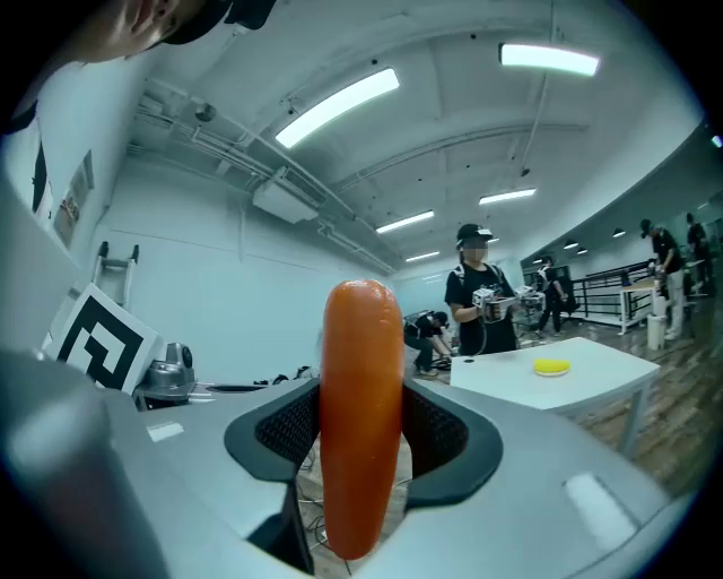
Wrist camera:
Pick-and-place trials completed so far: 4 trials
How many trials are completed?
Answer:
4 trials
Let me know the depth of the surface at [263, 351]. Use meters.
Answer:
1.80m
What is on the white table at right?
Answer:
A yellow object
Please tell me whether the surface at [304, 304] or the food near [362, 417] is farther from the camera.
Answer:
The surface at [304, 304]
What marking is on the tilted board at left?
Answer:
Black and white square marker pattern
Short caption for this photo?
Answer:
Gripper holding a toy carrot
